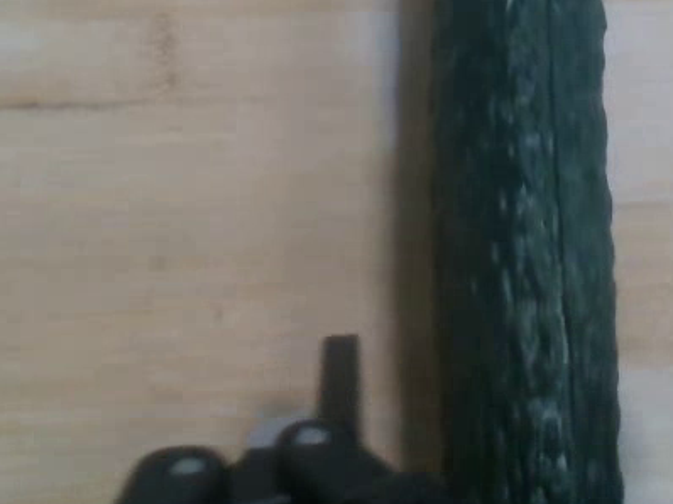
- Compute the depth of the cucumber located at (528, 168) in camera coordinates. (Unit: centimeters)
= 21.2
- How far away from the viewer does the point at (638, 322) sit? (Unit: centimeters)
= 23.8
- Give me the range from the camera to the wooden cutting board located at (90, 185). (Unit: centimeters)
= 23.9
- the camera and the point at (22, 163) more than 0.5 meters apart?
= no
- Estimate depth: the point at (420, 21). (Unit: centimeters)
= 26.0
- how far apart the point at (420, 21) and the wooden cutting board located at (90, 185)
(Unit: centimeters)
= 9.3
